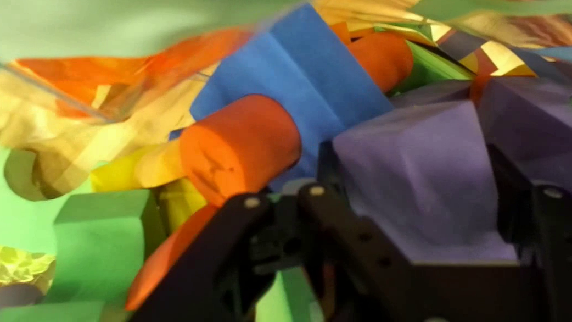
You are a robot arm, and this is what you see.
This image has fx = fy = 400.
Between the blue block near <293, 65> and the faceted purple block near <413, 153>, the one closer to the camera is the faceted purple block.
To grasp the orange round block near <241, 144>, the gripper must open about 5.0 cm.
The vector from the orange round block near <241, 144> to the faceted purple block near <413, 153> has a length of 6.9 cm.
